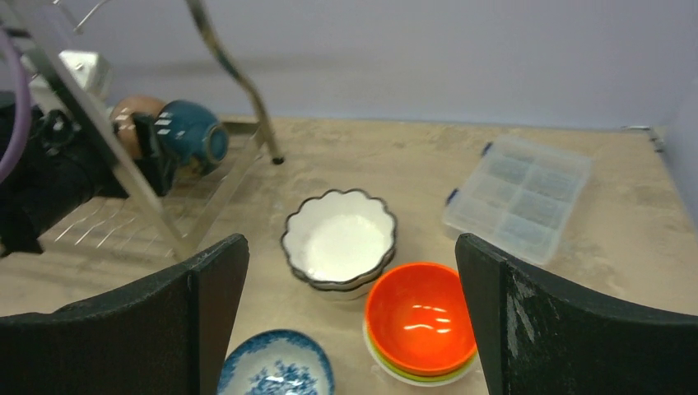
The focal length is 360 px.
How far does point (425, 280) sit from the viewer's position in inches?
14.64

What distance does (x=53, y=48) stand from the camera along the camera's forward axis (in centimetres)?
26.2

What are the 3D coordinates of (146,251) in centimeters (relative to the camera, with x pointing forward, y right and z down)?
(53.7, -31.6, 7.2)

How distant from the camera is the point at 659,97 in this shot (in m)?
0.574

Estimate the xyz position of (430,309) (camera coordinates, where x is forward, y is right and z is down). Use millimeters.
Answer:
(371, 77, 110)

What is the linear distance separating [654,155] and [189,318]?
69.2 centimetres

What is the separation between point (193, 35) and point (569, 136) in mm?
718

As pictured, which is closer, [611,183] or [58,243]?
[611,183]

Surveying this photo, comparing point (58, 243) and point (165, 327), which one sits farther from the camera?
point (58, 243)

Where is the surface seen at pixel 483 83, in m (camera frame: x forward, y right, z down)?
(0.627, 0.225, -0.211)

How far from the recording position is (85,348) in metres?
0.060

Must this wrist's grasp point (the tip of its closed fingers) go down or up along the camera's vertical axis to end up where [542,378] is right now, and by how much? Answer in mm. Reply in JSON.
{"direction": "down", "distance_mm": 26}

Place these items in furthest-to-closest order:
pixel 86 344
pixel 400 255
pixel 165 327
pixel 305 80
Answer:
pixel 305 80
pixel 400 255
pixel 165 327
pixel 86 344

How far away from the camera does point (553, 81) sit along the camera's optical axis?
594 mm

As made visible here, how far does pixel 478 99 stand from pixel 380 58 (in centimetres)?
19.3

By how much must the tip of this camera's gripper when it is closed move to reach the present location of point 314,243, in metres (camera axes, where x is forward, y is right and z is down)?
(0.322, -0.053, 0.037)

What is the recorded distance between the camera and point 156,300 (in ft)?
0.269

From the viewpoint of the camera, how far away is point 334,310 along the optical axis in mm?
436

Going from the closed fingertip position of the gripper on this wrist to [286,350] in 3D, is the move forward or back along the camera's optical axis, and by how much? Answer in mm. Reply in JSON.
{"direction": "forward", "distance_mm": 225}

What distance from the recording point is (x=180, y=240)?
40.9 centimetres

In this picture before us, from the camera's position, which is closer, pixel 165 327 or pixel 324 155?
pixel 165 327

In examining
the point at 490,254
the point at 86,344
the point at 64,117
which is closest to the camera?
the point at 86,344

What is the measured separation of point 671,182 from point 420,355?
0.465 meters

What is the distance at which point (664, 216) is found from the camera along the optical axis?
0.472 metres

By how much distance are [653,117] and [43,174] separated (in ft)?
2.749

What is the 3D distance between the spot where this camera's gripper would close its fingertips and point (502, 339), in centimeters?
6.8

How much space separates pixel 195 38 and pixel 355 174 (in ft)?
1.413
